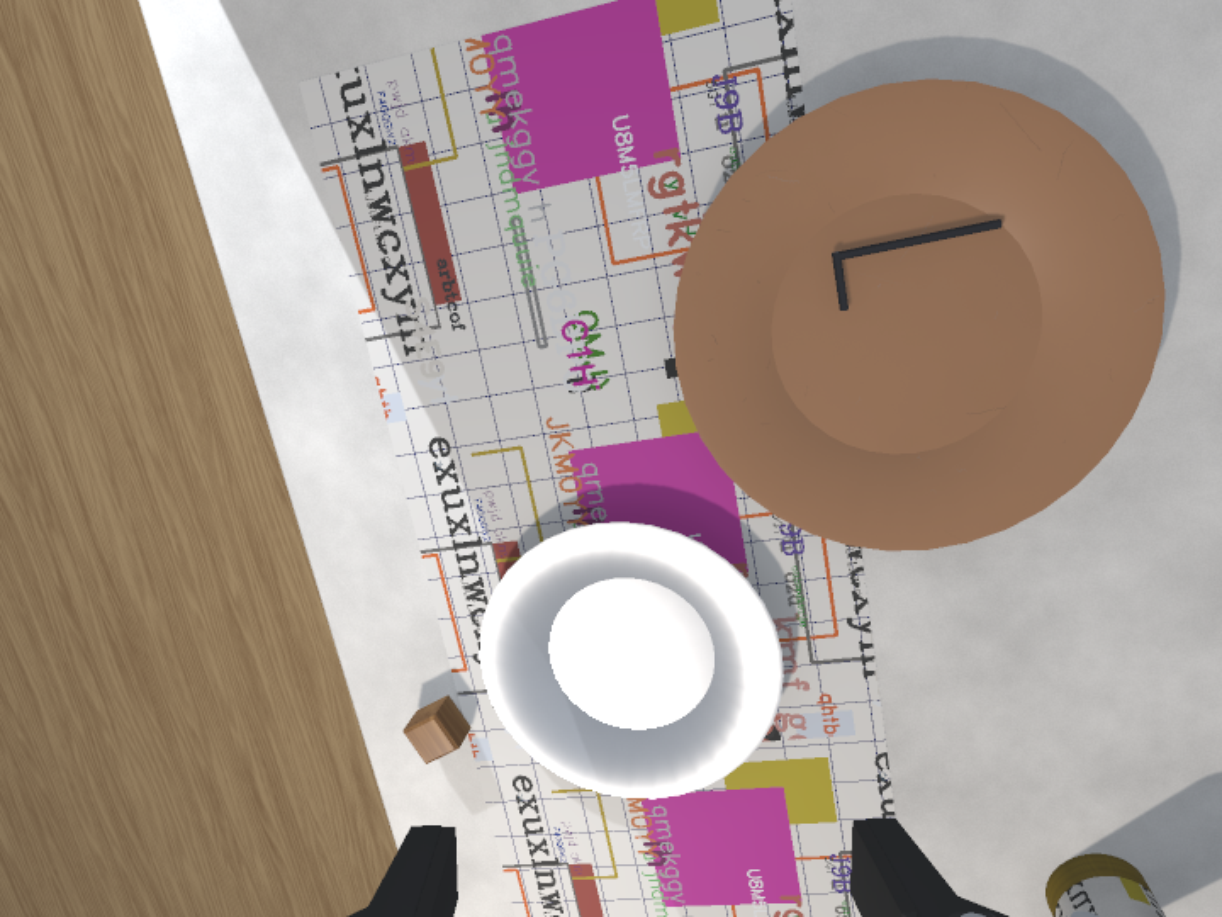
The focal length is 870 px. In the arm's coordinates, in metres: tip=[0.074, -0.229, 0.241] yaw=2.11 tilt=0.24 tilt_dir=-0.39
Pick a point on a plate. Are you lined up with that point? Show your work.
Plate: at (929, 333)
Going straight down, the gripper lands at: (722, 460)
Gap right in the picture ≈ 0.084 m
Gap up in the picture ≈ 0.056 m
Picture right, in the arm's axes = (cos(yaw), sin(yaw)) = (cos(2.11), sin(2.11)) = (-0.513, 0.858)
Picture up, in the arm's axes = (-sin(yaw), cos(yaw)) = (-0.858, -0.513)
Move = gap right · picture right + gap up · picture up = 0.084 · (-0.513, 0.858) + 0.056 · (-0.858, -0.513) = (-0.091, 0.043) m
New position = tip + move = (0.074, -0.229) + (-0.091, 0.043) = (-0.017, -0.186) m
Length of the move = √((-0.091)² + 0.043²) = 0.101 m
Lined up (within 0.02 m)? 0.101 ≥ 0.02, so no
